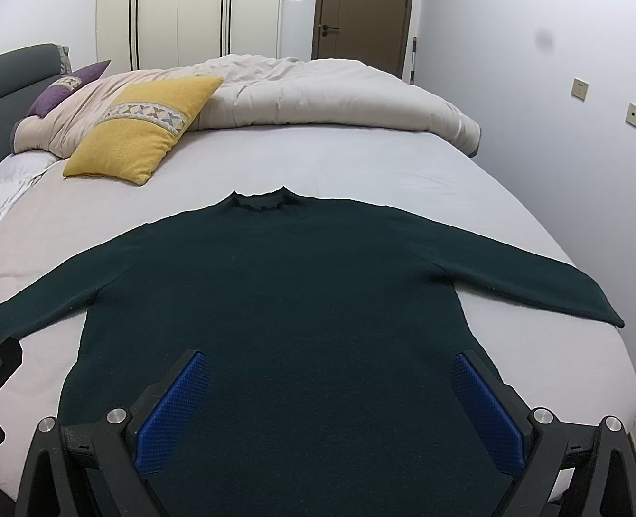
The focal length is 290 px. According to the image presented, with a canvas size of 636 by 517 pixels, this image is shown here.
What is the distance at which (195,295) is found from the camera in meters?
0.332

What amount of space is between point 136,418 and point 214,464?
175 mm

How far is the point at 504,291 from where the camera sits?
0.347m

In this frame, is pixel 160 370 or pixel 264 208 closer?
pixel 160 370

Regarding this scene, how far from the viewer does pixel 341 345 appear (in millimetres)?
290

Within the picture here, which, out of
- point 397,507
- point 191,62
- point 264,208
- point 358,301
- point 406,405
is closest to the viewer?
point 397,507

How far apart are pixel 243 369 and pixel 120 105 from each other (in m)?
0.832

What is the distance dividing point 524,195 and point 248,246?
1.446 m

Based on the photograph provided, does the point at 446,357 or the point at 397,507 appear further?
the point at 446,357

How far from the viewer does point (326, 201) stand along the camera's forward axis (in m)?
0.500

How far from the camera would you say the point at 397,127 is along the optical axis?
0.851 meters

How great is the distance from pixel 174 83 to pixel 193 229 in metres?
0.574

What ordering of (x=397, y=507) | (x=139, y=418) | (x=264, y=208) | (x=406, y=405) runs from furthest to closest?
(x=264, y=208), (x=406, y=405), (x=397, y=507), (x=139, y=418)

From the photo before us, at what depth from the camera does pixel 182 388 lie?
0.091 m

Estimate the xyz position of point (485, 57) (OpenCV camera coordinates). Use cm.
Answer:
(100.9, -126.4, 126.6)

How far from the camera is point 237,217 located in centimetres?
45.8

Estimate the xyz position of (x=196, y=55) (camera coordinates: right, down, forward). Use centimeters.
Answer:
(-96.6, -161.1, 175.8)

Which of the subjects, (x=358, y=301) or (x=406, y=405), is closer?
(x=406, y=405)

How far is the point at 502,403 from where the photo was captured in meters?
0.069

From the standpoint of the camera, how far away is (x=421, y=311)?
325mm

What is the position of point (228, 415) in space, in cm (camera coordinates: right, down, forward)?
(-8.1, 13.8, 22.5)

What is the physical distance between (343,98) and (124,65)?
223.3 cm

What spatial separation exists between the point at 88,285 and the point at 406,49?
116.20 inches
